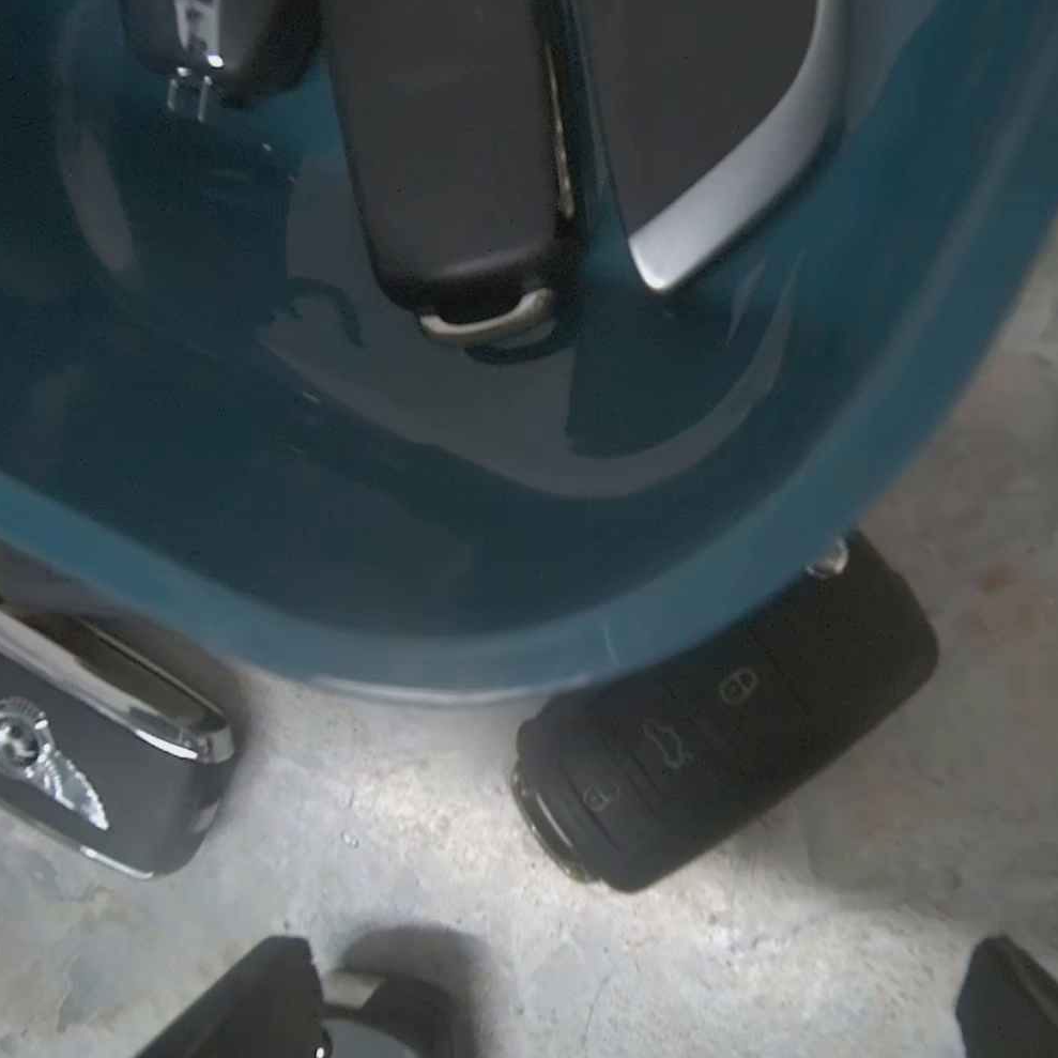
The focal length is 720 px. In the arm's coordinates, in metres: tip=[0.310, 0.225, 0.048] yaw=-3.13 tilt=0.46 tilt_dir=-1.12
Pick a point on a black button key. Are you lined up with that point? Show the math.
Black button key: at (730, 721)
Where the gripper would land: (664, 888)
Offset right in the image ~ 0.009 m
Offset up in the image ~ 0.027 m
Image right, in the arm's axes = (cos(yaw), sin(yaw)) = (cos(-3.13), sin(-3.13)) = (-1.000, -0.012)
Image up, in the arm's axes = (-sin(yaw), cos(yaw)) = (0.012, -1.000)
Move = offset right * image right + offset up * image up = 0.009 * (-1.000, -0.012) + 0.027 * (0.012, -1.000) = (-0.009, -0.027) m
Target = tip + move = (0.310, 0.225) + (-0.009, -0.027) = (0.301, 0.198) m
Distance to move = sqrt((-0.009)**2 + (-0.027)**2) = 0.028 m
Lined up (within 0.02 m)? 0.028 >= 0.02, so no
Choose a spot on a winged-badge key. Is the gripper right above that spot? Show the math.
Winged-badge key: at (57, 734)
Where the gripper would land: (664, 888)
Offset right in the image ~ -0.114 m
Offset up in the image ~ 0.016 m
Image right, in the arm's axes = (cos(yaw), sin(yaw)) = (cos(-3.13), sin(-3.13)) = (-1.000, -0.012)
Image up, in the arm's axes = (-sin(yaw), cos(yaw)) = (0.012, -1.000)
Move = offset right * image right + offset up * image up = -0.114 * (-1.000, -0.012) + 0.016 * (0.012, -1.000) = (0.114, -0.015) m
Target = tip + move = (0.310, 0.225) + (0.114, -0.015) = (0.424, 0.210) m
Distance to move = sqrt(0.114**2 + (-0.015)**2) = 0.115 m
Lined up (within 0.02 m)? 0.115 >= 0.02, so no
